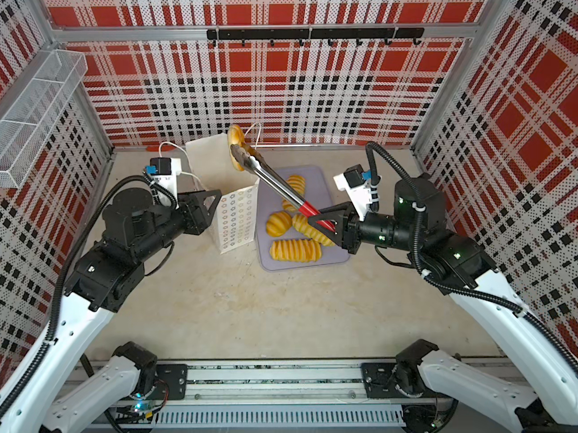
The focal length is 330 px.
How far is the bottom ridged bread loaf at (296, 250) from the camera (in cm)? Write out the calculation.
Opposite edges: (269, 250), (322, 250)
True size ≈ 14.9 cm
Size in the image = 322 − 269 = 53 px
Distance = focal length × true size ÷ size in the image = 330 × 14.9 ÷ 53 = 92.8 cm
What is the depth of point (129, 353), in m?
0.66
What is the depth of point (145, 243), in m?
0.52
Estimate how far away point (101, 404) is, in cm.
55.2
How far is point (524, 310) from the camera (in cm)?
43.2
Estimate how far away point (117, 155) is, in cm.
122.0
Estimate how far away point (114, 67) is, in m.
1.01
